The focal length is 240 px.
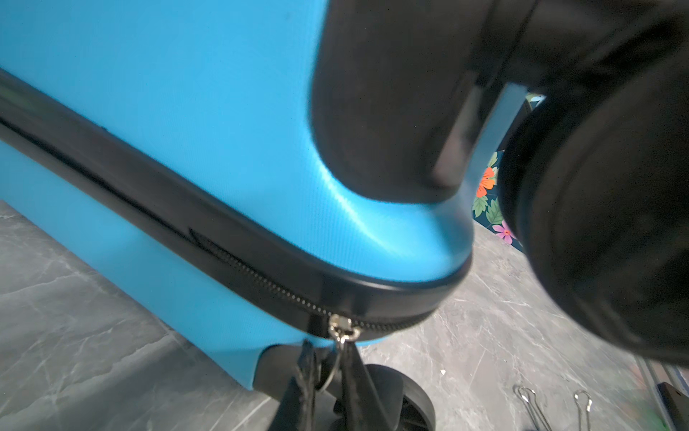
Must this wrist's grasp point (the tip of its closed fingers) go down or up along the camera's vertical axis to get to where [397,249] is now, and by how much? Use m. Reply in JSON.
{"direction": "up", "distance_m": 0.042}

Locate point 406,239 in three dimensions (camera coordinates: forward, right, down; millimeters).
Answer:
(71, 22, 6)

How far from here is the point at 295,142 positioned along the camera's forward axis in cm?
6.0

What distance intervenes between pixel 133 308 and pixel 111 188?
0.460 feet

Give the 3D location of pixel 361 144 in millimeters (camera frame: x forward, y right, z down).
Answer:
(58, 7, -17)

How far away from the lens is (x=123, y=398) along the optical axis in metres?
0.145

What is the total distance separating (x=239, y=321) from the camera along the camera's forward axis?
10.4cm

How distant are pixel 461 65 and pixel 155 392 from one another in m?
0.217

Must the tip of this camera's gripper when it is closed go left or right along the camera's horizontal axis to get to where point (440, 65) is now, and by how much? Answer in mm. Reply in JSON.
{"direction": "right", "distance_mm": 24}

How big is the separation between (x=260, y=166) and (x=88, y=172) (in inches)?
2.93

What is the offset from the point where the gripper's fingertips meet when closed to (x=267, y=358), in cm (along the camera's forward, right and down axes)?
(1.1, -2.7, 0.7)

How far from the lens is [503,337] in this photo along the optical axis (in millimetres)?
310

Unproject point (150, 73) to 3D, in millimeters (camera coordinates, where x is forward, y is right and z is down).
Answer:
(66, -49, -37)

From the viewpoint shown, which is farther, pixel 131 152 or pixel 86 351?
pixel 86 351

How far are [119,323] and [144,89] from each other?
0.584 feet

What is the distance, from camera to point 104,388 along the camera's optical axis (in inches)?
5.72

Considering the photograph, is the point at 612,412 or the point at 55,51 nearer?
the point at 55,51

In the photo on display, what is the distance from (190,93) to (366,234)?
5.8cm

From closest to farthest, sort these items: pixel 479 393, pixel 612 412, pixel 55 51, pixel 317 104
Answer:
pixel 317 104 < pixel 55 51 < pixel 479 393 < pixel 612 412

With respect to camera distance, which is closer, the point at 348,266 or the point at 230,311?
the point at 348,266

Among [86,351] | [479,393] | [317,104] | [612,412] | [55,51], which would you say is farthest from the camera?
[612,412]

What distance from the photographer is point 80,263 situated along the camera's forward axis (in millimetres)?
194

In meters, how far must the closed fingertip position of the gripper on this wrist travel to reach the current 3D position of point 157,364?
0.142

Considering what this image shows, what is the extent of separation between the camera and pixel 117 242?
114 millimetres

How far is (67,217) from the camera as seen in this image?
0.125m

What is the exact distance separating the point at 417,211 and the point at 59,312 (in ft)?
0.786

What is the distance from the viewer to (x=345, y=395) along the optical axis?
0.067 meters
